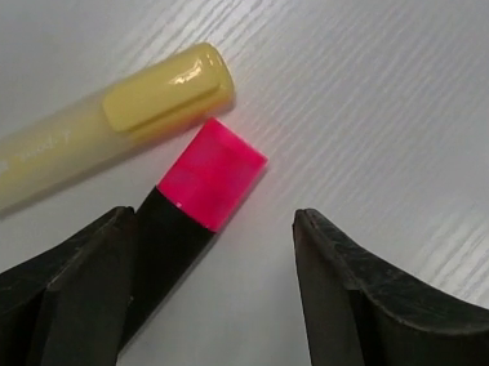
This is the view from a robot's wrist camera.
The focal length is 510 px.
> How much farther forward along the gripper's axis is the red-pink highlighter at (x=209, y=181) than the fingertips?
~2.1 cm
